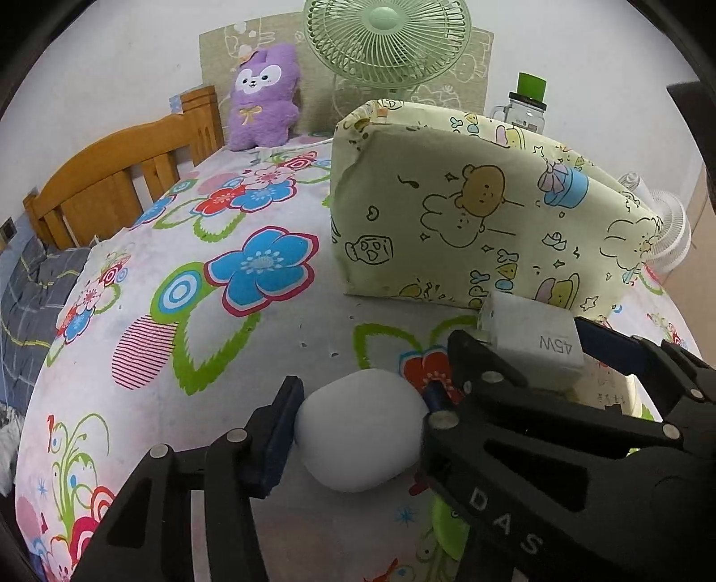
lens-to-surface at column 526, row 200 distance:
0.094 m
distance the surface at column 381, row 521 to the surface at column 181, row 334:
0.148 m
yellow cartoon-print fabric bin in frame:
yes
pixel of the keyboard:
keyboard not found
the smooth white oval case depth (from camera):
0.087 m
